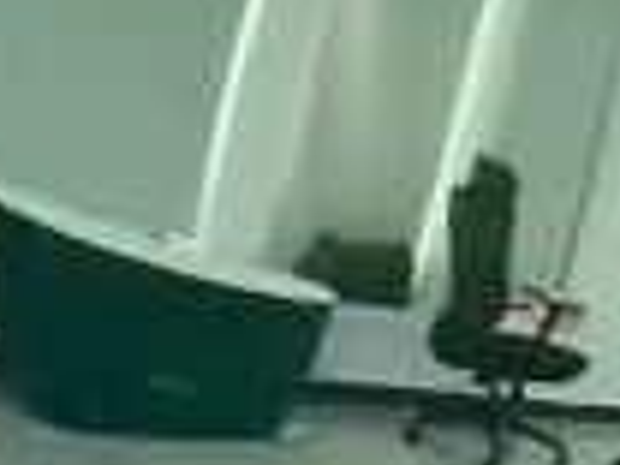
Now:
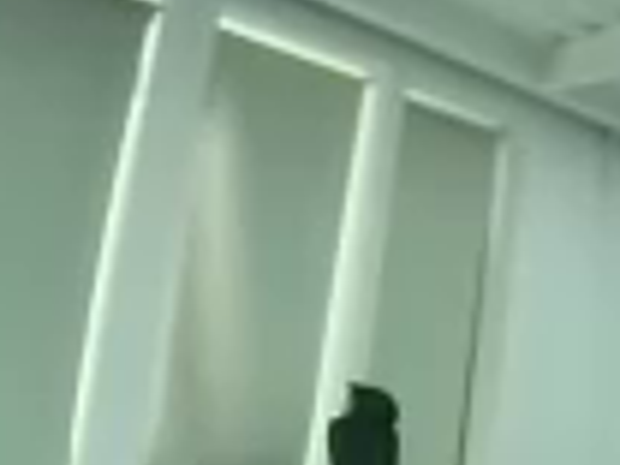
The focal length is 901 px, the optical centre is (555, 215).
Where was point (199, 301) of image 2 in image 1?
[339, 58]
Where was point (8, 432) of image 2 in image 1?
[146, 162]
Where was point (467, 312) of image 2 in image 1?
[598, 103]
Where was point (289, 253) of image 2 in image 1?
[430, 21]
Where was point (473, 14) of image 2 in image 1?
out of view
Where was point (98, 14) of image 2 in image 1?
out of view
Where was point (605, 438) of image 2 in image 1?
out of view
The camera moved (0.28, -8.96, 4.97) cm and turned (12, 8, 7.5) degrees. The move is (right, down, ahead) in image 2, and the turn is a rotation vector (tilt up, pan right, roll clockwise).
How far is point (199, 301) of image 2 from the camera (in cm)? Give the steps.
Same point in image 1: (339, 58)
Lens distortion: too large to triangulate
Depth ~ 363.2 cm
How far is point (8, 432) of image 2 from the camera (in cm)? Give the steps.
Same point in image 1: (146, 162)
Lens distortion: too large to triangulate
Depth ~ 309.7 cm
